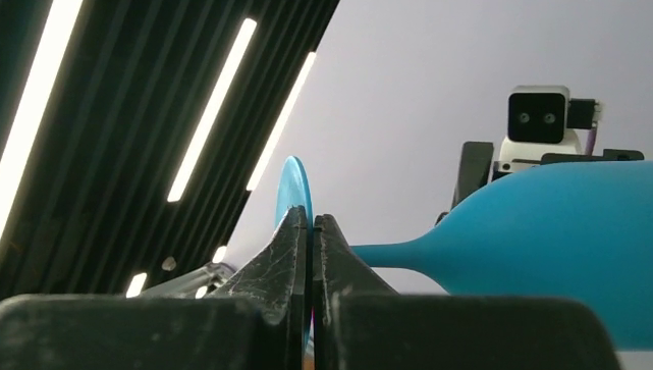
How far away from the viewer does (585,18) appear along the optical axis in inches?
27.11

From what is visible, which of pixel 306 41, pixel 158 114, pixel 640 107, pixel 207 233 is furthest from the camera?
pixel 207 233

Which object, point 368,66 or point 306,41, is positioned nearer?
point 368,66

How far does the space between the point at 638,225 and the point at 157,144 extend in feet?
7.52

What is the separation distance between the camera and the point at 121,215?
2.33 metres

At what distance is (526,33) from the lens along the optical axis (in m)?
0.72

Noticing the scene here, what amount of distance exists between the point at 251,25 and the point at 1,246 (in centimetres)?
145.2

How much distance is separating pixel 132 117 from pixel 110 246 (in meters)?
0.84

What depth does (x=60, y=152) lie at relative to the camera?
5.787ft

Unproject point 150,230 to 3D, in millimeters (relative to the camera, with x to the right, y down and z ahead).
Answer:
(-1050, 271, 2614)

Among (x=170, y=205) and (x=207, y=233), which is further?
(x=207, y=233)

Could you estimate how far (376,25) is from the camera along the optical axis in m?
0.81

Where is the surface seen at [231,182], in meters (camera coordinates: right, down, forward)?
(-0.641, -0.016, 2.969)

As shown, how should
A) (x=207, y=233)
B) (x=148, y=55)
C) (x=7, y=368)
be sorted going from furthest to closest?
1. (x=207, y=233)
2. (x=148, y=55)
3. (x=7, y=368)

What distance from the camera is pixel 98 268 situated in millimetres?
2454

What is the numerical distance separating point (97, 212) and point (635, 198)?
238.9 centimetres

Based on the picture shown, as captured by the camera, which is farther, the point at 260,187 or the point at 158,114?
the point at 158,114

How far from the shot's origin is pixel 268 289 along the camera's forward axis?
0.08 m

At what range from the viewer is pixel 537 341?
0.108ft

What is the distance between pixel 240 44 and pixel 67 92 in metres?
0.88

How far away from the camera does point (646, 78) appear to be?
2.190 feet

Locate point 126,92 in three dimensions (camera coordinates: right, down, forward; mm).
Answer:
(-872, -405, 1887)
